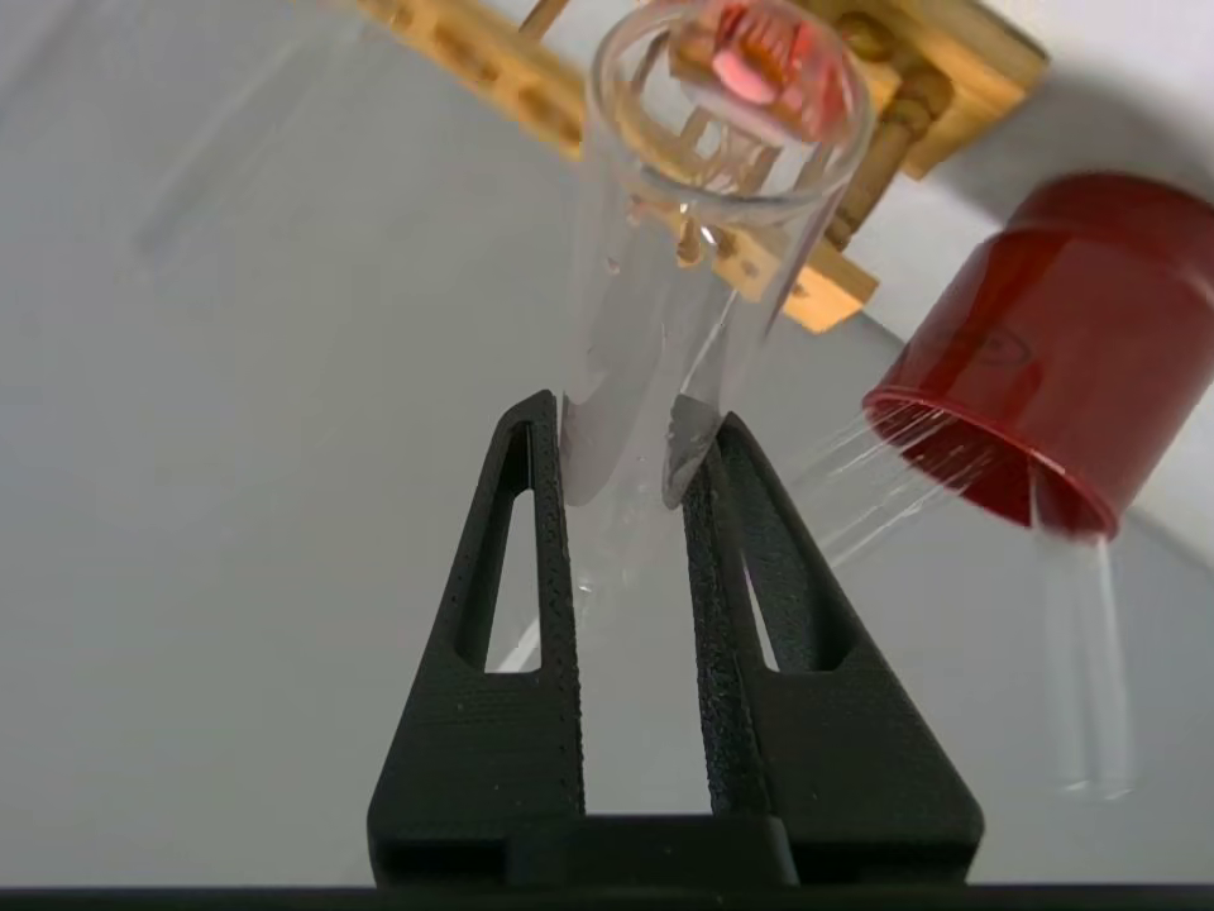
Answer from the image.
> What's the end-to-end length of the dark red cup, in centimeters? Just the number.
11.4
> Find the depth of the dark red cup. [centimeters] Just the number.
22.4
